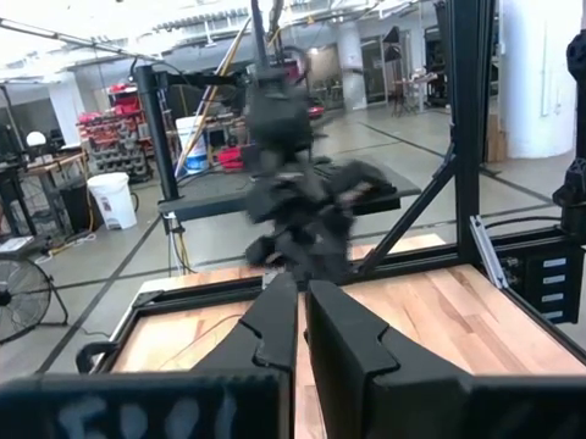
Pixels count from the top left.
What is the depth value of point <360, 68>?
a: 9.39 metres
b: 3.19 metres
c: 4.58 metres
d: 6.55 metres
c
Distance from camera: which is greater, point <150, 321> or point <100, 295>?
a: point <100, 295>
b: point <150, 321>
a
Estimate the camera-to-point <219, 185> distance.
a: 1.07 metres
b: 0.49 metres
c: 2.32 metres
a
